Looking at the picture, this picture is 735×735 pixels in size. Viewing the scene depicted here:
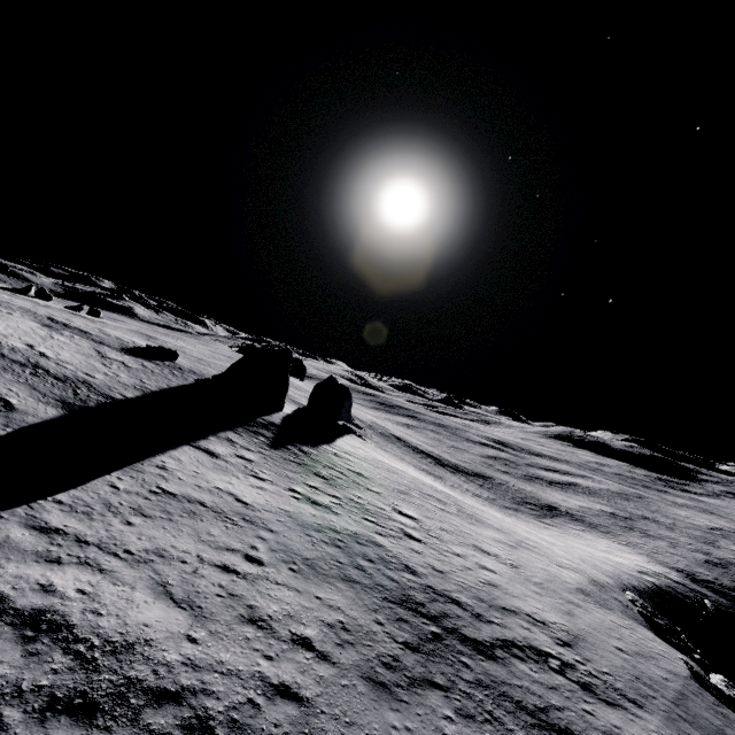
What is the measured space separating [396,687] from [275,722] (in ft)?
10.6

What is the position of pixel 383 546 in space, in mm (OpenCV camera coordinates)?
(671, 7729, 15906)

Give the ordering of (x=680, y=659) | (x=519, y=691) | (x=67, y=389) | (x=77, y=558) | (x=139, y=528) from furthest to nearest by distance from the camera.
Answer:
(x=67, y=389) → (x=680, y=659) → (x=139, y=528) → (x=519, y=691) → (x=77, y=558)

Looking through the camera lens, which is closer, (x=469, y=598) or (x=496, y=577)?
(x=469, y=598)

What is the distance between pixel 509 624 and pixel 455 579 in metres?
2.48

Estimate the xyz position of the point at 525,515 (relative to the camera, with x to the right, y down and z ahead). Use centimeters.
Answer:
(2563, 2396, 5966)

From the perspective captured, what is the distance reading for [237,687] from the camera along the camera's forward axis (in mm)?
7566

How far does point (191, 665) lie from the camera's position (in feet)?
25.2

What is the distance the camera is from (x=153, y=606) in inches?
347

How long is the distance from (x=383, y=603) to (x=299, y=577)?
288 centimetres

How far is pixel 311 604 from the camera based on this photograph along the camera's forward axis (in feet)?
35.4

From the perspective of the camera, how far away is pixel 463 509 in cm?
3031

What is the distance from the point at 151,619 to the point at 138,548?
9.26 ft

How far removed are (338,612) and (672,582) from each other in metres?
54.2

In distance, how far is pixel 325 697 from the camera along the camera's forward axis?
804 centimetres

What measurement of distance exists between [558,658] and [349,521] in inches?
358

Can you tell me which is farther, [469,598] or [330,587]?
[469,598]

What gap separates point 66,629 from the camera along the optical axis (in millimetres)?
7508

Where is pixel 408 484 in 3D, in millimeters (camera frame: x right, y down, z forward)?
(3373, 9644, 30406)

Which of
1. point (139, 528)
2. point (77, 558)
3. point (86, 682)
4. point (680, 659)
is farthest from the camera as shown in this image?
point (680, 659)

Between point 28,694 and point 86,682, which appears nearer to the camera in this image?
point 28,694

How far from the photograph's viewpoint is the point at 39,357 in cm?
2292

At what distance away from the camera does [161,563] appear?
10.4 m
